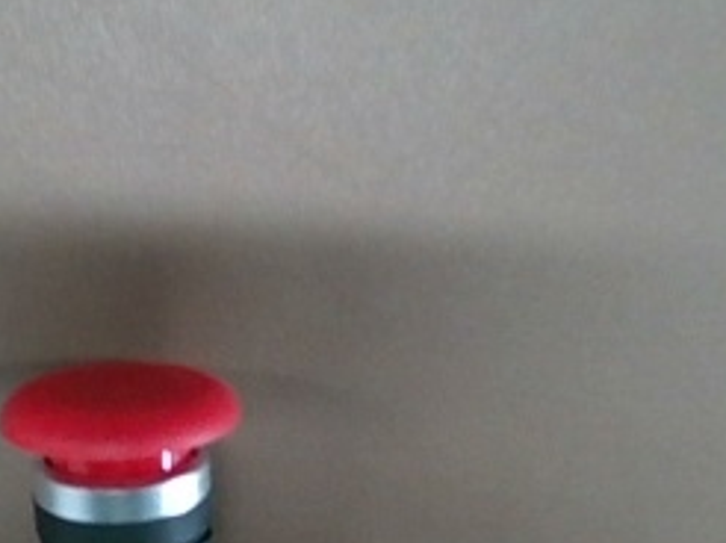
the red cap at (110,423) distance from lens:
17.8 cm.
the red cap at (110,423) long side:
3.7 cm.
